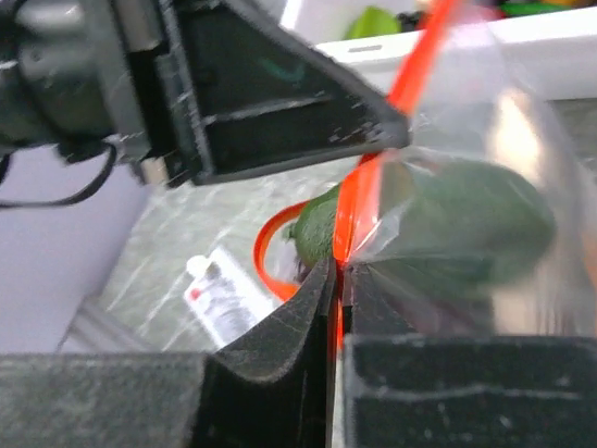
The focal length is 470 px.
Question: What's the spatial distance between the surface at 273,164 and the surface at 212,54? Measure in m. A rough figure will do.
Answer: 0.04 metres

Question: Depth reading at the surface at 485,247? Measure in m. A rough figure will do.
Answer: 0.18 metres

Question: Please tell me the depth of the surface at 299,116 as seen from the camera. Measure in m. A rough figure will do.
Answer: 0.18 metres

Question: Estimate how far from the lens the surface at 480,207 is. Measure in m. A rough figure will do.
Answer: 0.18 metres

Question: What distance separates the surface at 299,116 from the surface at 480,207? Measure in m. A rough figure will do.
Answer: 0.08 metres

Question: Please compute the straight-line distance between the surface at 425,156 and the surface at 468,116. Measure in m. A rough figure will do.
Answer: 0.03 metres

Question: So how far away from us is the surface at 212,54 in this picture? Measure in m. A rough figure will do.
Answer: 0.17 metres

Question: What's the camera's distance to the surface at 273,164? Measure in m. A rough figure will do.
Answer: 0.18 metres

